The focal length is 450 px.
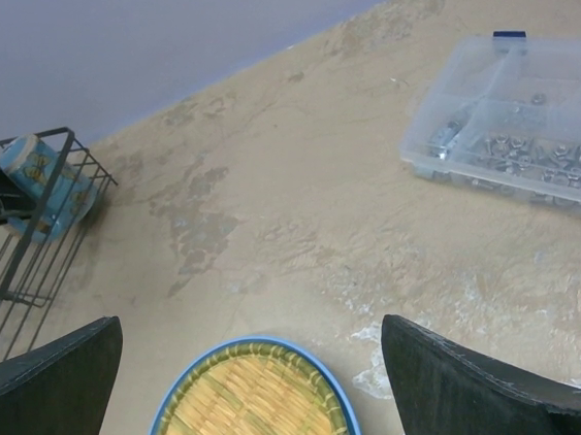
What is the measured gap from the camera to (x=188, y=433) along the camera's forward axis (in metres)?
0.378

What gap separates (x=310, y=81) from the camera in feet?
1.845

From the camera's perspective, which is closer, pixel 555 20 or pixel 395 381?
pixel 395 381

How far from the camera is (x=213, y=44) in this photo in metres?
0.627

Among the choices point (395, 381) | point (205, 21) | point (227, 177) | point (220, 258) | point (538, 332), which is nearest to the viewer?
point (395, 381)

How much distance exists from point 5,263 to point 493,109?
732 millimetres

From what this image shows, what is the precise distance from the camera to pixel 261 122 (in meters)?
0.567

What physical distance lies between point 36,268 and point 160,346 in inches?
12.28

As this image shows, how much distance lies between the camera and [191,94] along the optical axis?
679mm

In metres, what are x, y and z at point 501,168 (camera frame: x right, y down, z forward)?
(0.171, -0.040, 0.379)

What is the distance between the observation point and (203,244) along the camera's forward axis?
0.510m

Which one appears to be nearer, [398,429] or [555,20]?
[398,429]

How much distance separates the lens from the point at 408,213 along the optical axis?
40.9 centimetres

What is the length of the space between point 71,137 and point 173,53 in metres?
0.194

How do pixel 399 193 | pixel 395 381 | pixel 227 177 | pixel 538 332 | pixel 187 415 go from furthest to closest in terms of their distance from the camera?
1. pixel 227 177
2. pixel 399 193
3. pixel 187 415
4. pixel 538 332
5. pixel 395 381

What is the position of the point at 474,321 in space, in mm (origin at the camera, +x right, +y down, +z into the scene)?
(135, 76, 341)

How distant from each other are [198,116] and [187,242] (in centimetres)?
21.1

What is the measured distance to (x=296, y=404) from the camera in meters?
0.350

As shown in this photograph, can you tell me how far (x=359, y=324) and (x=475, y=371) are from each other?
29.5cm

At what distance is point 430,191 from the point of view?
1.346ft

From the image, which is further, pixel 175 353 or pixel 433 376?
pixel 175 353

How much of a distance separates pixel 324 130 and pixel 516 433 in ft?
1.489

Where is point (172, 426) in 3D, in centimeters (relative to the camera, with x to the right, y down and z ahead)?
(-10.3, 18.2, 38.4)
